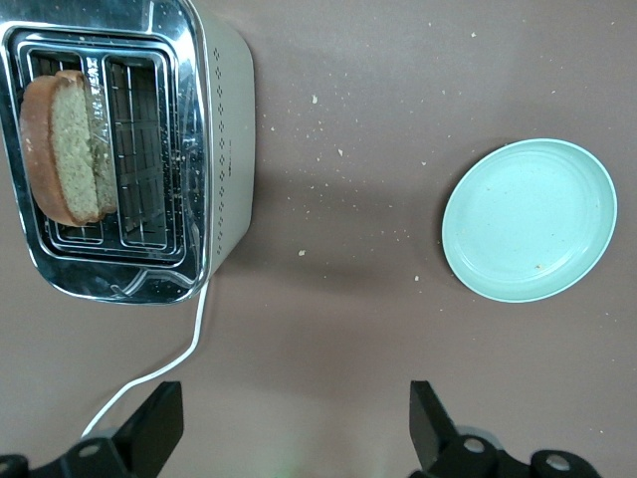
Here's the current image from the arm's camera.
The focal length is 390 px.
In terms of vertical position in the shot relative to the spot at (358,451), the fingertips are further up.
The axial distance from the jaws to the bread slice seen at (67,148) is 0.096 m.
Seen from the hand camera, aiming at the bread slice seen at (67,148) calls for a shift up.
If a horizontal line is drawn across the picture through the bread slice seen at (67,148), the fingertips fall below it.
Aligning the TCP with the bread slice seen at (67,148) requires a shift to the left.
